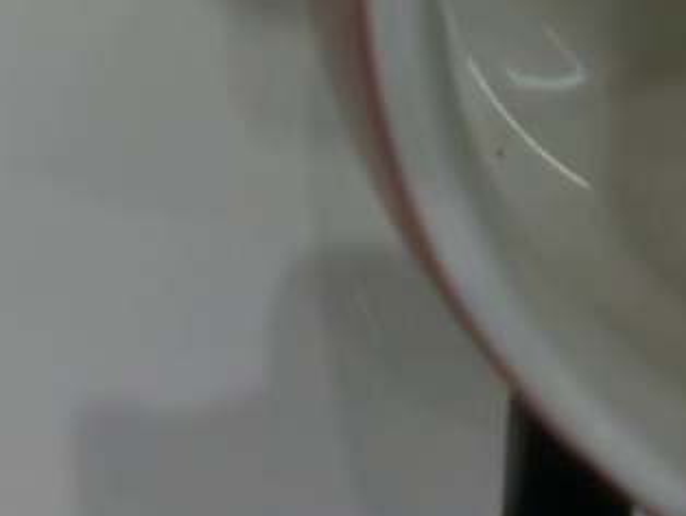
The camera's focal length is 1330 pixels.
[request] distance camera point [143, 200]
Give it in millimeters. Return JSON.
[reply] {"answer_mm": 184}
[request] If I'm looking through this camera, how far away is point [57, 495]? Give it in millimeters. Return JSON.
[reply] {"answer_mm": 196}
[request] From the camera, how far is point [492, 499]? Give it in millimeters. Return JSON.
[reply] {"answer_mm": 192}
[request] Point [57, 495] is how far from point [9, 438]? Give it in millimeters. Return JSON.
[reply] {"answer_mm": 11}
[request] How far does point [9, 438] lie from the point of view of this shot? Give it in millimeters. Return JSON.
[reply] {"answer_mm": 195}
